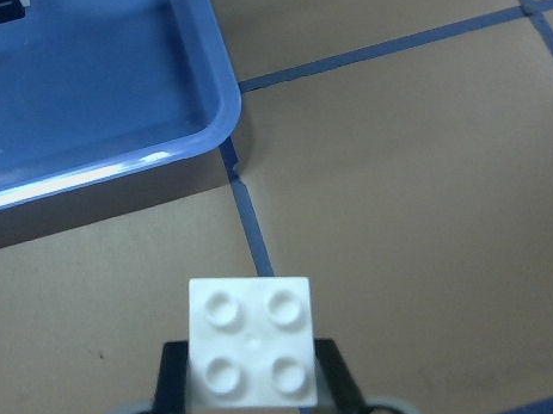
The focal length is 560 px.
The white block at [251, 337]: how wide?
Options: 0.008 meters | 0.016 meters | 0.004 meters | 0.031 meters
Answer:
0.031 meters
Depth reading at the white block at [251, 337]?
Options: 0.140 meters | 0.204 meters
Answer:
0.140 meters
